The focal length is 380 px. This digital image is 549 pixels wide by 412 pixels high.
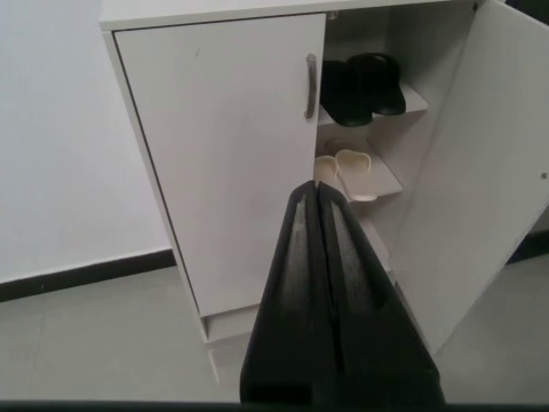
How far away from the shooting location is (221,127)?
0.475m

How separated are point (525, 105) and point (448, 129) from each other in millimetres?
115

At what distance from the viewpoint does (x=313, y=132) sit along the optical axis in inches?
20.62

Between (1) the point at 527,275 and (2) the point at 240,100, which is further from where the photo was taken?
(1) the point at 527,275

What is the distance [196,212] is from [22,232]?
516 millimetres

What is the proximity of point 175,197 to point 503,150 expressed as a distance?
49.3cm

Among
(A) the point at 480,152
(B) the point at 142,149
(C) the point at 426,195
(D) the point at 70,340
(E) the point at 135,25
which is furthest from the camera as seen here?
(D) the point at 70,340

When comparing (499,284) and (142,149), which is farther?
(499,284)

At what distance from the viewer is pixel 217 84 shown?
43.3 centimetres

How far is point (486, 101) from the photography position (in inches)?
21.09

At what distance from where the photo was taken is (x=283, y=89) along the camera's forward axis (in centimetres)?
46.4

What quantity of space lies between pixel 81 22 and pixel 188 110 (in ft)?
0.973

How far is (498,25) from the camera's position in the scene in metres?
0.475

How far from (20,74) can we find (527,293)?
4.120 ft

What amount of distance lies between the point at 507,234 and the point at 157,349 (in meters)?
0.775

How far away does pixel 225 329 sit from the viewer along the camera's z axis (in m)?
0.890

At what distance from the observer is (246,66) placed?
0.429m

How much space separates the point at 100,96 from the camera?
2.201 feet

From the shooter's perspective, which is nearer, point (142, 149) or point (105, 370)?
point (142, 149)

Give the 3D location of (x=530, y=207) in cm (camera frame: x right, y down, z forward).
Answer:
(39.6, 0.3, 56.6)

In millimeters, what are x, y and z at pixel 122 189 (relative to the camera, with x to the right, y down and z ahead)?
(-329, -36, 821)

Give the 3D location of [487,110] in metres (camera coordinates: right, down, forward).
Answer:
(0.314, -0.141, 0.541)

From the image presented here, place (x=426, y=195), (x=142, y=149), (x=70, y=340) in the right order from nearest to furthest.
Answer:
(x=142, y=149)
(x=426, y=195)
(x=70, y=340)
